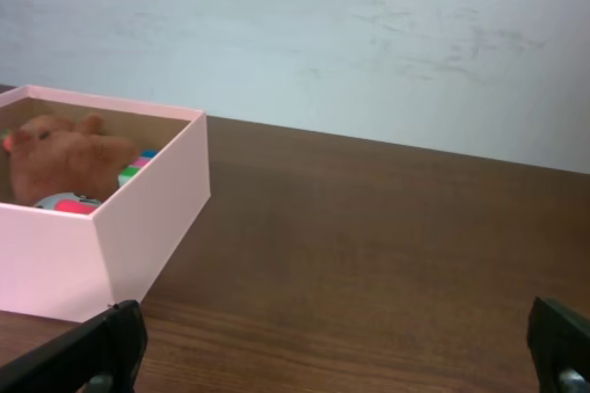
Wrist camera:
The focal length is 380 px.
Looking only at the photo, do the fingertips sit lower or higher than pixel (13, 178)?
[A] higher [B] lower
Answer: B
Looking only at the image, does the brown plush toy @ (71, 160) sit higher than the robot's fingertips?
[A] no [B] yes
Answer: B
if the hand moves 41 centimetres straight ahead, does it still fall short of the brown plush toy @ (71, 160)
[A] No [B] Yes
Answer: A
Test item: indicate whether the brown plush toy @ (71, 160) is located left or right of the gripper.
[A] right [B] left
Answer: B
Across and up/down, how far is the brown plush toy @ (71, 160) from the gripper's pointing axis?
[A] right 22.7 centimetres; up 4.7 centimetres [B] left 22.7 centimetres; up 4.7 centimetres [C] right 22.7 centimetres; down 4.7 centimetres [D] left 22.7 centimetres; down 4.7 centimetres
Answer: D
